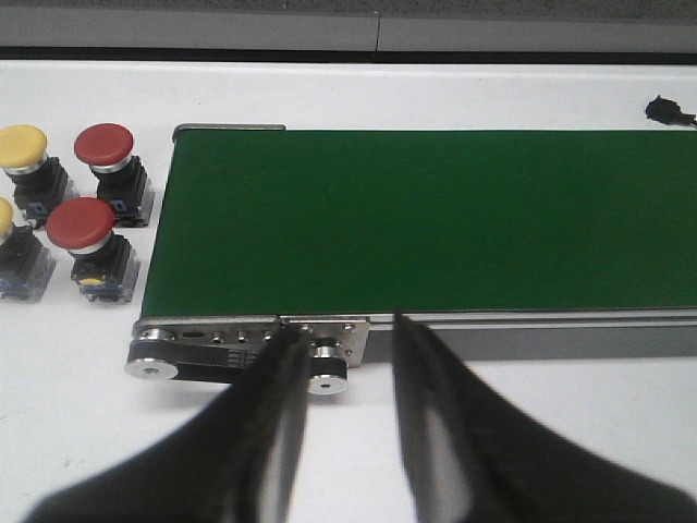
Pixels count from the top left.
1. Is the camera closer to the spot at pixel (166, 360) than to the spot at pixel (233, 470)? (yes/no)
No
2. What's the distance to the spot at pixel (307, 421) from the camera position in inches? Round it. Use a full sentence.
Relative to the camera, the spot at pixel (307, 421) sits at a depth of 13 inches.
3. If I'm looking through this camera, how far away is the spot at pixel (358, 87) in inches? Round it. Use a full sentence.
The depth at the spot at pixel (358, 87) is 21 inches.
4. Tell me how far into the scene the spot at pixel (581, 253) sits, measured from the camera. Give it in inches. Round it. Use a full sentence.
The camera is separated from the spot at pixel (581, 253) by 13 inches.
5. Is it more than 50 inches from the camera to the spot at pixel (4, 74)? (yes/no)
No
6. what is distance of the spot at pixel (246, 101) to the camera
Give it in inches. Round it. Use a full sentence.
The picture puts the spot at pixel (246, 101) at a depth of 20 inches.
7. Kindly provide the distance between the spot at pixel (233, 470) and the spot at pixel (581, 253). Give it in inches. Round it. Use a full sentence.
Between the spot at pixel (233, 470) and the spot at pixel (581, 253), the distance is 13 inches.
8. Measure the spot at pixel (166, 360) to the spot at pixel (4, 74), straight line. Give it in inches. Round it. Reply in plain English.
Straight-line distance, the spot at pixel (166, 360) to the spot at pixel (4, 74): 15 inches.
